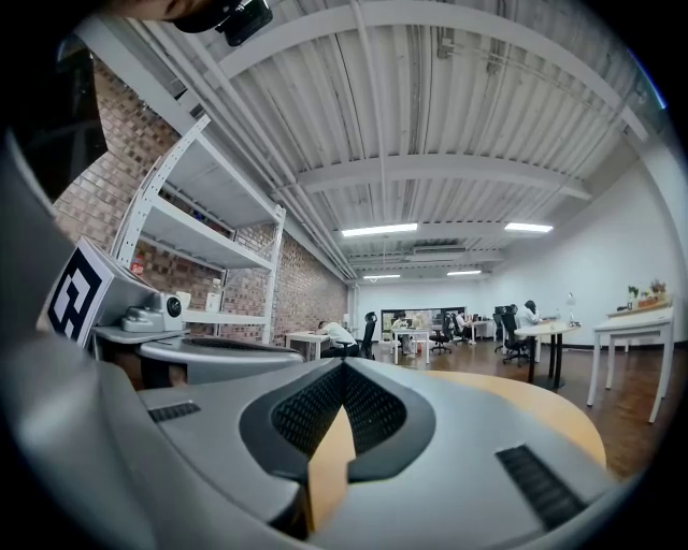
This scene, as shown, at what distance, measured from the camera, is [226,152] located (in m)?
1.20

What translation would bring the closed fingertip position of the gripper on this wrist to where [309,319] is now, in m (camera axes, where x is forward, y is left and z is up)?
(2.811, 0.655, -0.806)

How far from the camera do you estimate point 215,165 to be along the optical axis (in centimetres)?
64.6

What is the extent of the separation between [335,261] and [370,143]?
2877mm

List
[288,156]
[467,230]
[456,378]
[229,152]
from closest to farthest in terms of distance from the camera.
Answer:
[456,378] → [229,152] → [288,156] → [467,230]

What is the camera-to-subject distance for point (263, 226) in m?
1.84

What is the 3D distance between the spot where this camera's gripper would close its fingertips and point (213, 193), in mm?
1317

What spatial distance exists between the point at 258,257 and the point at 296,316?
67.11 inches

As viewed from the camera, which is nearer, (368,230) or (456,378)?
(456,378)

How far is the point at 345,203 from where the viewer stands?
2.54m

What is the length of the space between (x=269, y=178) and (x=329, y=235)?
4.641 feet

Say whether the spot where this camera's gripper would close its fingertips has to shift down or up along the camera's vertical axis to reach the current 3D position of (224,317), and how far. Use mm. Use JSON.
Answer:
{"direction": "down", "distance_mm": 177}

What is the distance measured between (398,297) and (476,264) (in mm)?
2638

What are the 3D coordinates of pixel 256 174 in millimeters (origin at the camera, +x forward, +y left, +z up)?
(1659, 1080, 1217)

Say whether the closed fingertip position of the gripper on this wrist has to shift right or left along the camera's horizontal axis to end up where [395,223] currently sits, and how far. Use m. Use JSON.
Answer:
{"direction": "right", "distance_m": 0.703}

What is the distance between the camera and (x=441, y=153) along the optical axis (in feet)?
4.84

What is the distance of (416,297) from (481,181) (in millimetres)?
3472

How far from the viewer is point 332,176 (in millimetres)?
1733

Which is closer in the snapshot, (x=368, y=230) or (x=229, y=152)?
(x=229, y=152)

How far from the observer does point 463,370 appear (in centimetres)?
212.0

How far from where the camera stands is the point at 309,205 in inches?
79.62

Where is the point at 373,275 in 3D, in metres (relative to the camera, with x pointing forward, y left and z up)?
(4.802, -0.871, -0.058)

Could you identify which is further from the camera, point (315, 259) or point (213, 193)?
point (315, 259)

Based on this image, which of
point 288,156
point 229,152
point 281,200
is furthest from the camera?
point 281,200

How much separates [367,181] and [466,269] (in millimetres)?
4243

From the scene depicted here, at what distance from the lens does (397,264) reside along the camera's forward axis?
4.50 metres

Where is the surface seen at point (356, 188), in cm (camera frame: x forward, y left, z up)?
(218.8, -17.1, 123.9)
